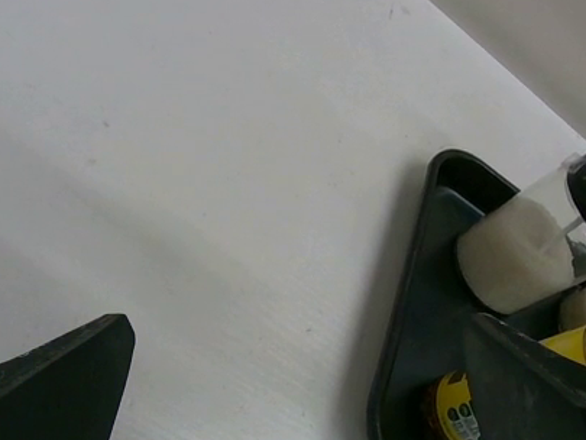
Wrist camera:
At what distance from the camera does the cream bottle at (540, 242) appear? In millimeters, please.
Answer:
about 308 millimeters
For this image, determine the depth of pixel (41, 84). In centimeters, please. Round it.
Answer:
about 27 centimeters
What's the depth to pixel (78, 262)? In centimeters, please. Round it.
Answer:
about 24 centimeters
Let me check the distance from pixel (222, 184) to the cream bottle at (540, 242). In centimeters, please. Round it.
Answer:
about 18 centimeters
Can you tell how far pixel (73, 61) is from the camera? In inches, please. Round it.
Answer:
about 11 inches
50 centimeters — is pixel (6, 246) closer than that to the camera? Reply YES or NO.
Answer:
YES
